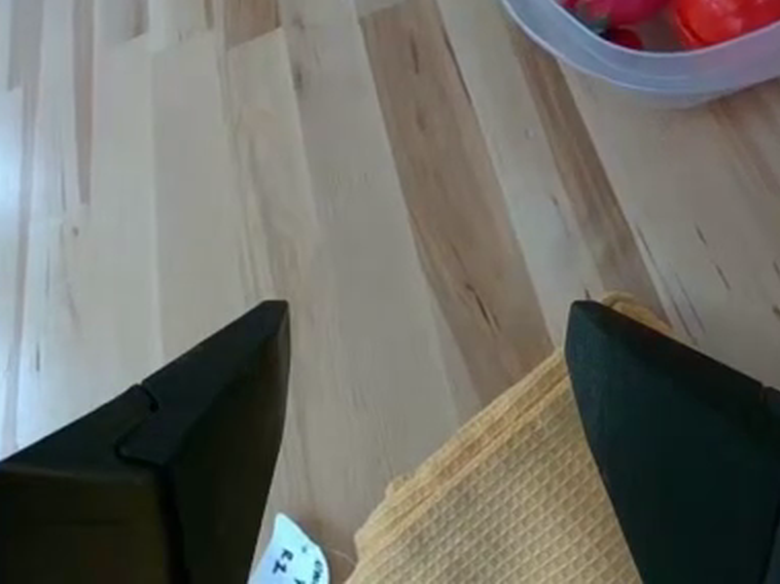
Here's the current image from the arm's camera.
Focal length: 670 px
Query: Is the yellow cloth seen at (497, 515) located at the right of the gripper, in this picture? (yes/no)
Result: Yes
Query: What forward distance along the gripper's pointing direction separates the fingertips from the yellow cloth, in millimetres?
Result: 72 millimeters
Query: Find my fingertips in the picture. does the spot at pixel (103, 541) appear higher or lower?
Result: Lower
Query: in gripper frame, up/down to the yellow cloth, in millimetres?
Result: Down: 107 millimeters
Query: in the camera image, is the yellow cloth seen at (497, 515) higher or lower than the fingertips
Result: Lower
